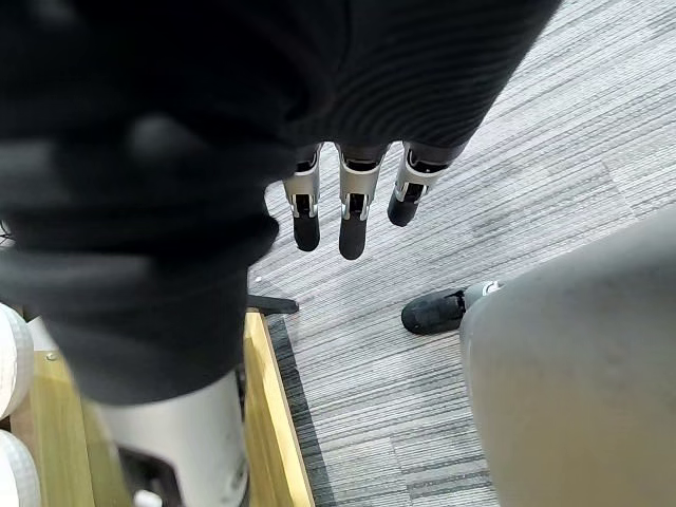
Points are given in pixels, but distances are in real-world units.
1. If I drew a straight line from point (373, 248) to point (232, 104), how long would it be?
55.9 cm.
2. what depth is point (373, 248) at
59.3 cm.
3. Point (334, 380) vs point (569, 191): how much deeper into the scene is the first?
11.6 cm.
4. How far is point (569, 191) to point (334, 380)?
49.7 cm.
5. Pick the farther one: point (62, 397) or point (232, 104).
Point (62, 397).
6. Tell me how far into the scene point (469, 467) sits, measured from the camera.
48.6 cm.
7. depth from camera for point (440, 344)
52.4 cm.
